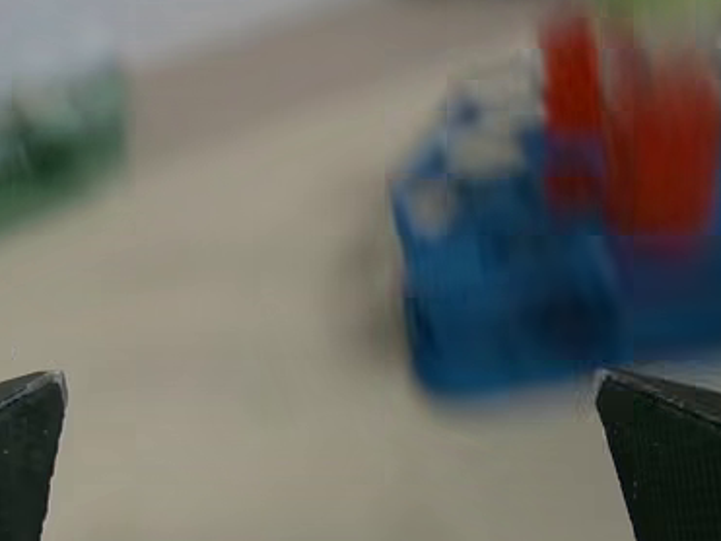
I'm wondering how far the point at (x=519, y=152) is from the point at (x=681, y=135). Answer in cm. Leave out the unit.
Answer: 7.4
Using depth, how far is the point at (x=323, y=314) from the point at (x=576, y=320)? Answer in cm. Leave out the unit.
Answer: 9.6
How far is the point at (x=622, y=378) from the point at (x=634, y=401)? Answer in cm. Leave out the unit.
Answer: 0.5
Is the point at (x=113, y=96) less than 30 cm out from the lens? Answer yes or no.
Answer: No.
